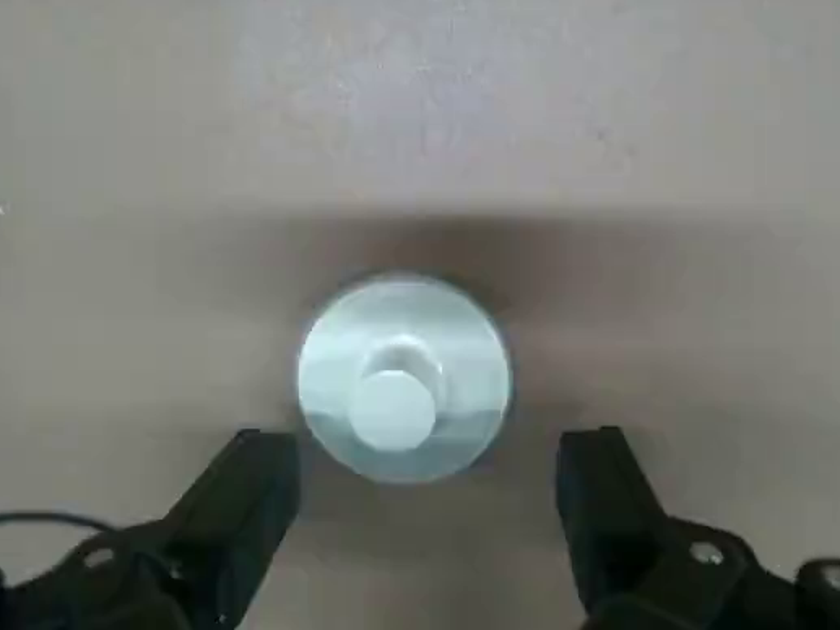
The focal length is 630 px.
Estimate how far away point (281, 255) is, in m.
0.18
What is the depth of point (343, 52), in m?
0.17
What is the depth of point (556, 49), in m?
0.17
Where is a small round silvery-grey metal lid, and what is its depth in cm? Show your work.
Position in the image: (400, 366)
Edge pixels: (329, 304), (478, 453)
Apparent size = sqrt((478 - 329)^2 + (453 - 304)^2) = 211 px
Physical size: about 5.9 cm
Distance = focal length * physical size / apparent size = 630 * 5.9 / 211 = 17.6 cm
